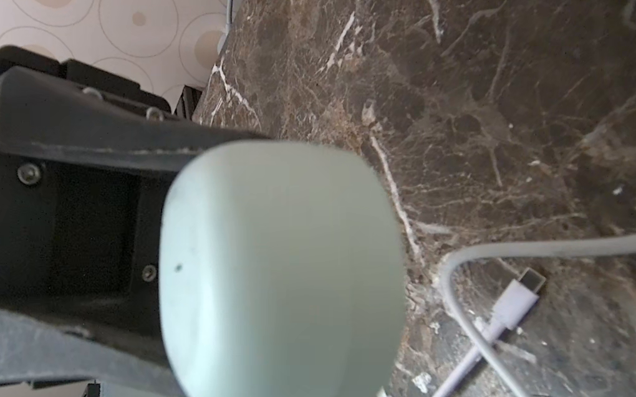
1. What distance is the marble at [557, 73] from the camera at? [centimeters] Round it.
I'd say 19 cm.
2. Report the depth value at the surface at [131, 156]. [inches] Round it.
Looks like 4 in.
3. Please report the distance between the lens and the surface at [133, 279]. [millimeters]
It's about 138 mm away.
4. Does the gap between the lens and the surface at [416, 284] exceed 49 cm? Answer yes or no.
No.
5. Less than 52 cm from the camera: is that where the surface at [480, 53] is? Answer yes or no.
Yes.
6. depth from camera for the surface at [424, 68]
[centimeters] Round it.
The camera is 25 cm from the surface at [424, 68].
